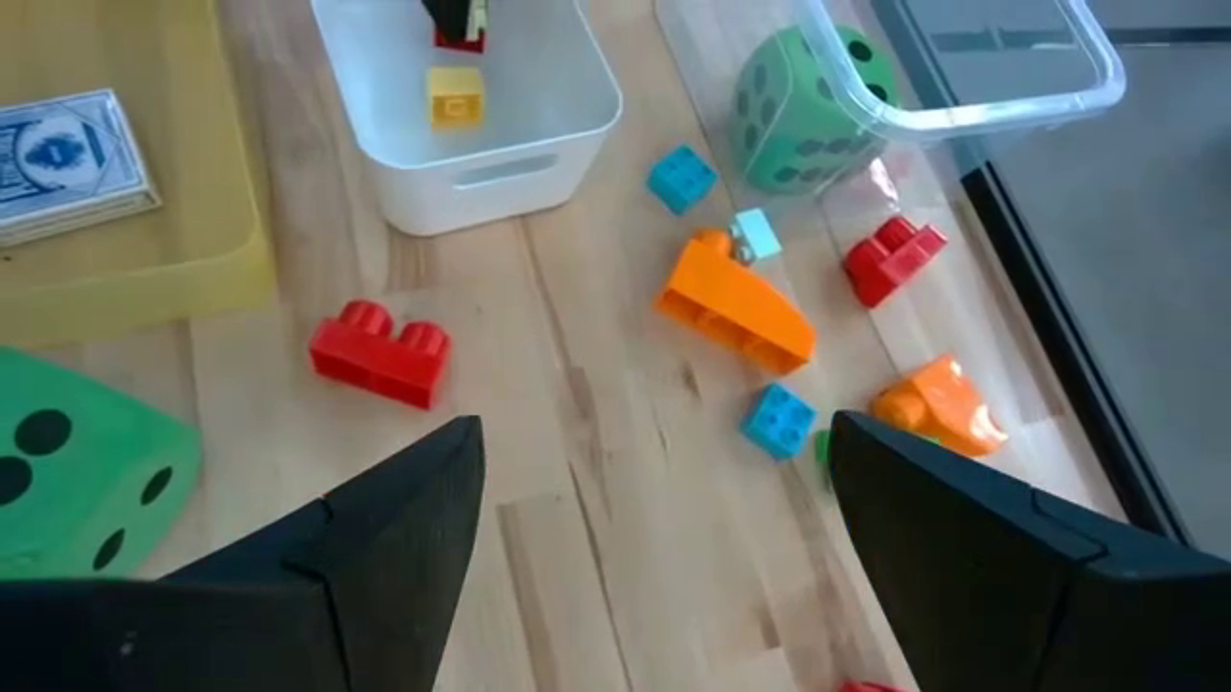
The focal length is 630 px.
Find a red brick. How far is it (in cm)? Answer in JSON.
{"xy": [381, 354], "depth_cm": 30.7}
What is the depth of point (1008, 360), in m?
0.440
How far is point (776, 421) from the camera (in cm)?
35.9
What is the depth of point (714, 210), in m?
0.426
